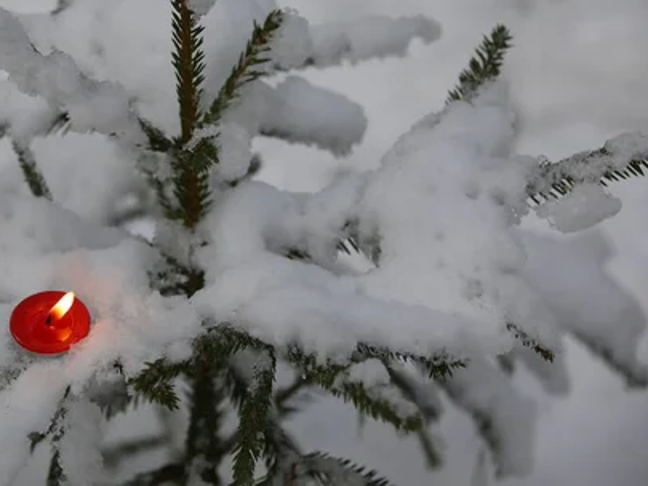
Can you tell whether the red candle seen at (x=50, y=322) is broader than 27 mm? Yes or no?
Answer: Yes
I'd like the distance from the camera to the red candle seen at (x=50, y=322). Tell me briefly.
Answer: About 456 mm from the camera.
